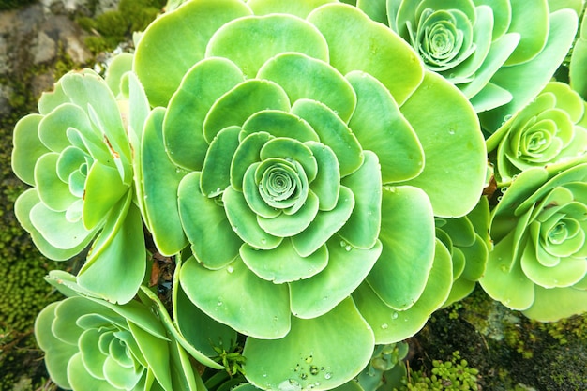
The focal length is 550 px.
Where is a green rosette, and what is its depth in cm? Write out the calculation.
Position in the image: (85, 180)
Edge pixels: (68, 73), (102, 296)
Size in the image = √((102 - 68)² + (296 - 73)²) = 226 px
Real size ≈ 14.1 cm
Distance from the camera = focal length × real size / size in the image = 550 × 14.1 / 226 = 34.3 cm
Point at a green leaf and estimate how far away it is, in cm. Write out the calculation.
Position in the image: (161, 188)
Edge pixels: (152, 112), (169, 254)
Size in the image = √((169 - 152)² + (254 - 112)²) = 143 px
Real size ≈ 7.7 cm
Distance from the camera = focal length × real size / size in the image = 550 × 7.7 / 143 = 29.6 cm
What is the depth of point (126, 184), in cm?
31.4
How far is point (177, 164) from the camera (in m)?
0.306
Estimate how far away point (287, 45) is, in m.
0.310
